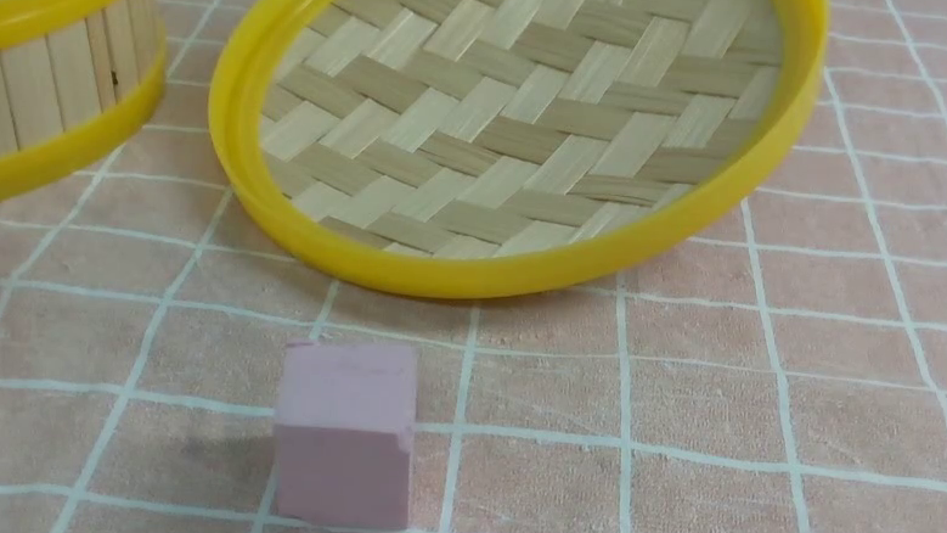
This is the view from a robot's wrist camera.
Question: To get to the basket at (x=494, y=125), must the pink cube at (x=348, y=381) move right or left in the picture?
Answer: Right.

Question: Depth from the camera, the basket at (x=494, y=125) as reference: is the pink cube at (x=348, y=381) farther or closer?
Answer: Closer.

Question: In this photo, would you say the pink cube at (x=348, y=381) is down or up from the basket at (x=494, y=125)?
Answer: Down.

